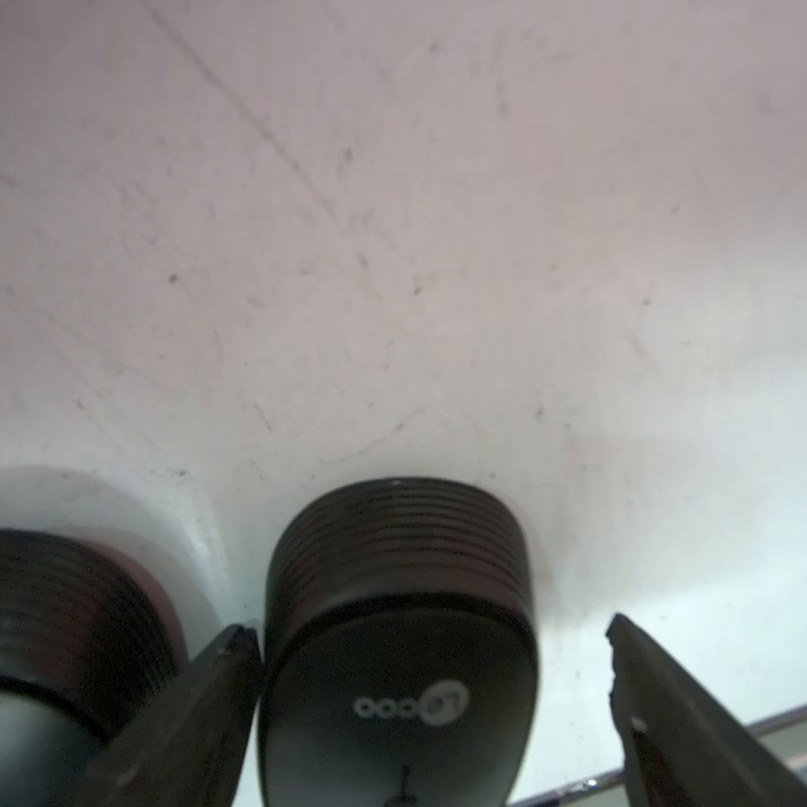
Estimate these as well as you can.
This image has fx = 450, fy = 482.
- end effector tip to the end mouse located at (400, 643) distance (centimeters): 1.3
